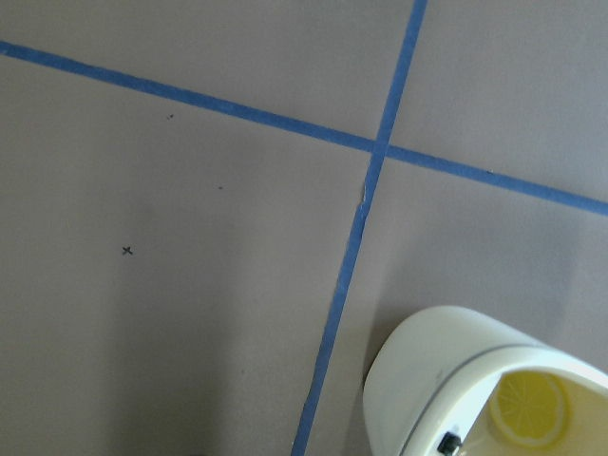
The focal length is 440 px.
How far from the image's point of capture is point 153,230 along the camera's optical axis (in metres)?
0.335

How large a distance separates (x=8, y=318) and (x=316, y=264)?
0.786ft

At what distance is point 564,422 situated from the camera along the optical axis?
300mm

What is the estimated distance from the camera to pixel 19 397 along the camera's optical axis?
1.108 feet

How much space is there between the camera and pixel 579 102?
34.1 cm

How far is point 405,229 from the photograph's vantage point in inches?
13.45

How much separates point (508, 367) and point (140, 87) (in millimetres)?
303

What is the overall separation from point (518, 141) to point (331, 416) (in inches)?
10.27

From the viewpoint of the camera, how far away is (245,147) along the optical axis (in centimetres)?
33.3

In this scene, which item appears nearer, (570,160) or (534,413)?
(534,413)

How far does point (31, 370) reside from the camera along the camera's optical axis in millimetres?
337

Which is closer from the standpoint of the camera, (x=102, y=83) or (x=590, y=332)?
(x=102, y=83)

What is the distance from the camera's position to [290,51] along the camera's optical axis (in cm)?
33.1

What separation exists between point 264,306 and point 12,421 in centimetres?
21.5

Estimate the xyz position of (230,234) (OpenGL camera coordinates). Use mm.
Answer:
(-57, -6, -337)

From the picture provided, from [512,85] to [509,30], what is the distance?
0.042m

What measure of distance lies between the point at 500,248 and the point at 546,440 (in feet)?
0.460

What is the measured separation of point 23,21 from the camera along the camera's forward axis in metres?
0.323

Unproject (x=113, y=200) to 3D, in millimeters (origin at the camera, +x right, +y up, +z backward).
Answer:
(-145, 19, -332)

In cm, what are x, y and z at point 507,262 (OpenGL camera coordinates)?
(16.0, -2.9, -34.6)
